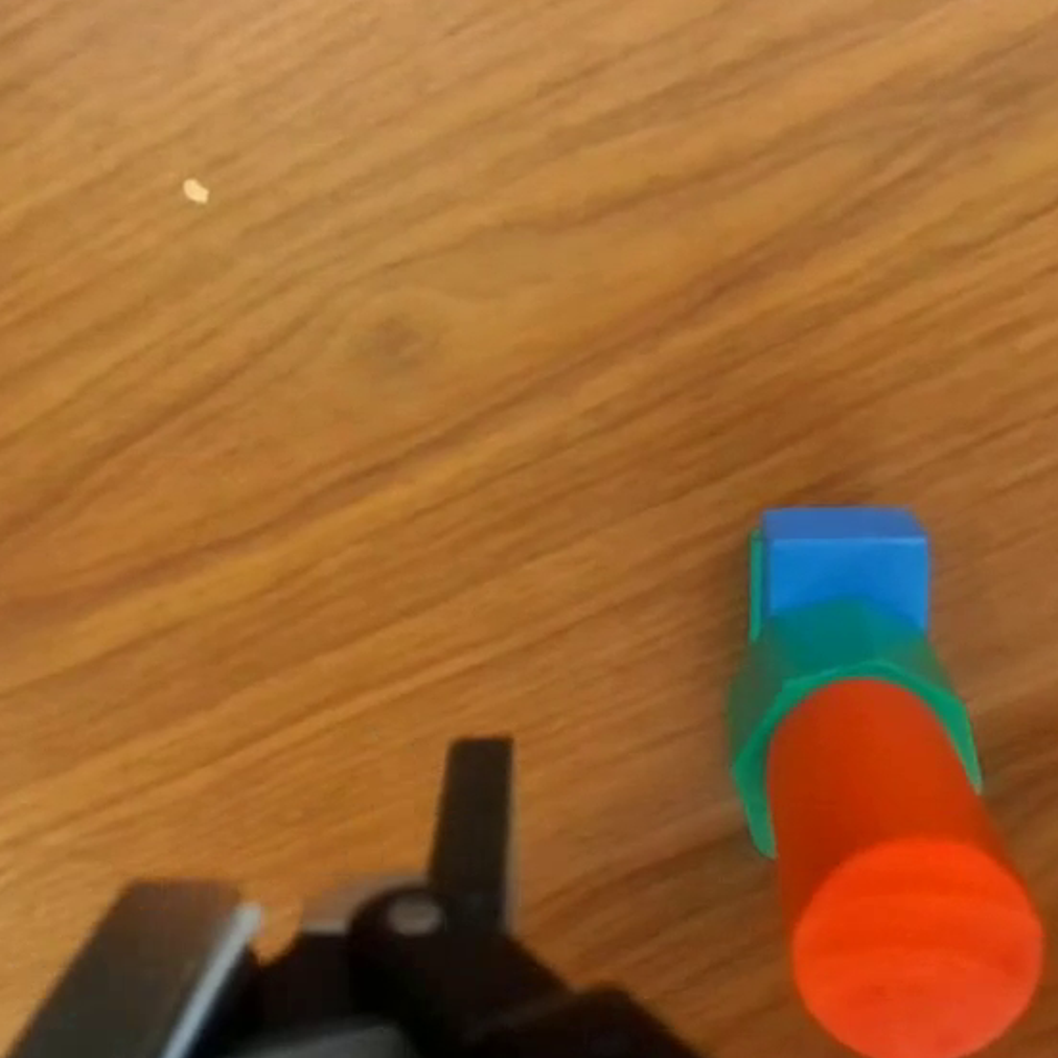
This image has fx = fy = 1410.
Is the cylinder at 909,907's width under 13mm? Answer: no
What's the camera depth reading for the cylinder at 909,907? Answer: about 175mm
